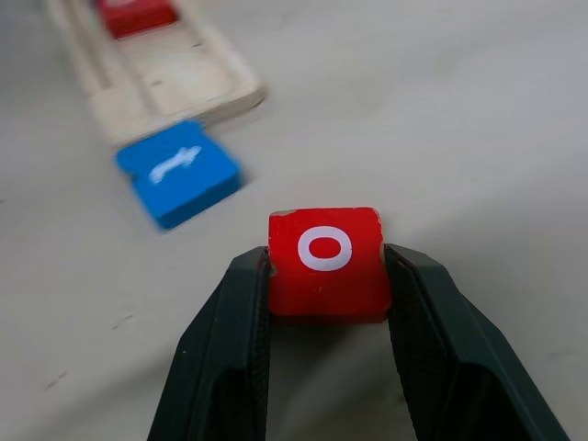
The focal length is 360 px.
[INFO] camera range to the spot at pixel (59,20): 17.4 centimeters
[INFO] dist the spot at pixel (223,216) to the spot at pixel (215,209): 0.4 centimeters
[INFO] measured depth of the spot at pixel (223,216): 11.6 centimeters
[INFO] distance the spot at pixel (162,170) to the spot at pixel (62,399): 6.8 centimeters
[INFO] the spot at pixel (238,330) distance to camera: 6.4 centimeters
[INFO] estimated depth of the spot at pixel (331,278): 8.9 centimeters
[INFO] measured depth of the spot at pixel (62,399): 8.8 centimeters
